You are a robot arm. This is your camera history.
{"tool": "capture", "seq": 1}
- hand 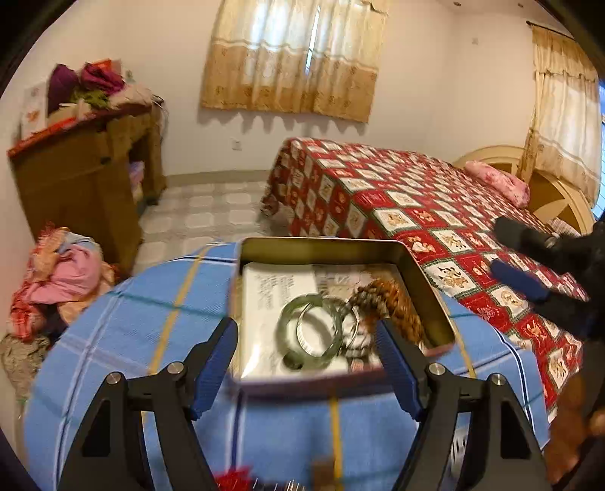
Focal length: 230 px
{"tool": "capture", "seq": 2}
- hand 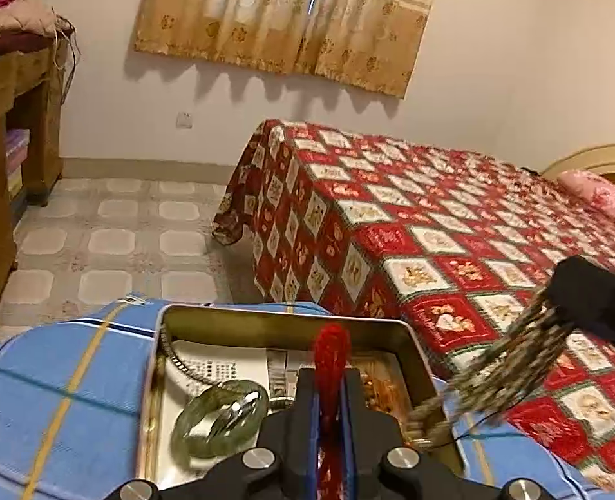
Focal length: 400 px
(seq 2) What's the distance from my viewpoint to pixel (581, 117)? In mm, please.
Pixel (581, 117) sits about 1908 mm away.

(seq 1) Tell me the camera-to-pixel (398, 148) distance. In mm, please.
Close to 2191 mm.

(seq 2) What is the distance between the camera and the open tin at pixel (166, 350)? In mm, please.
It's 260 mm away.

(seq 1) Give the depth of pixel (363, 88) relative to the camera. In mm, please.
Depth: 1630 mm.

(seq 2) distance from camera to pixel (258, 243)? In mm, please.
I'd estimate 1160 mm.

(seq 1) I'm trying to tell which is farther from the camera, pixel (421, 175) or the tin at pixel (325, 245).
Pixel (421, 175) is further away.

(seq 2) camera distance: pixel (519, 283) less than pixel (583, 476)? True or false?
False

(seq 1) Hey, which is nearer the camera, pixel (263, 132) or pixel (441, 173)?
That's pixel (441, 173).

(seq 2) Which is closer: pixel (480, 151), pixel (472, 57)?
Pixel (472, 57) sits closer.

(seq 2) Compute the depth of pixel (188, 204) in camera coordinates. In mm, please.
I'd estimate 1847 mm.

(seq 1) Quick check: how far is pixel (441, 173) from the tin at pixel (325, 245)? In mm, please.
The distance is about 1297 mm.

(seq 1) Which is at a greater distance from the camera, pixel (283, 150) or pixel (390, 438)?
Pixel (283, 150) is deeper.

